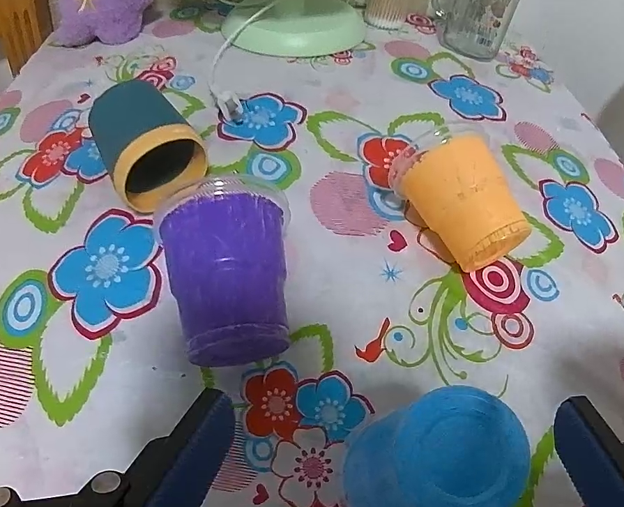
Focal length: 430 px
Who's closer to the camera, the spot at x=155, y=314 or the spot at x=339, y=71? Tell me briefly. The spot at x=155, y=314, I think.
Compared to the spot at x=544, y=402, how much farther from the lens is the spot at x=295, y=180? Tell me briefly. Approximately 9.5 cm.
I want to know how far the spot at x=150, y=337 is from the camera. Tell me briefly. About 23.4 cm from the camera.
the spot at x=374, y=70 or the spot at x=148, y=203 nearer to camera
Answer in a sentence. That would be the spot at x=148, y=203.
Can you estimate how far the spot at x=155, y=314 is from the spot at x=295, y=180? Answer in a sentence. I'd say 14.0 cm.
